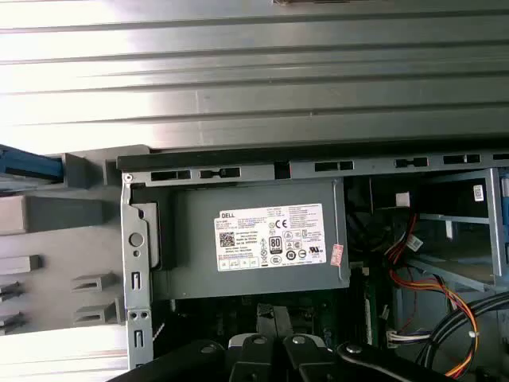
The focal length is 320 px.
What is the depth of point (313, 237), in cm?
22.3
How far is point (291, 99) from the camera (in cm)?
38.4
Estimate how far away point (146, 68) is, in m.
0.382
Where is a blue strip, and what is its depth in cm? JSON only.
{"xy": [28, 166], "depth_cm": 28.3}
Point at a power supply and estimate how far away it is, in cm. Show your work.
Location: (254, 239)
Edges: (174, 245), (345, 232)
Apparent span = sqrt((345 - 174)^2 + (245 - 232)^2) = 171 px
Actual span ≈ 12.1 cm
Distance from the camera = focal length * actual span / apparent span = 320 * 12.1 / 171 = 22.6 cm
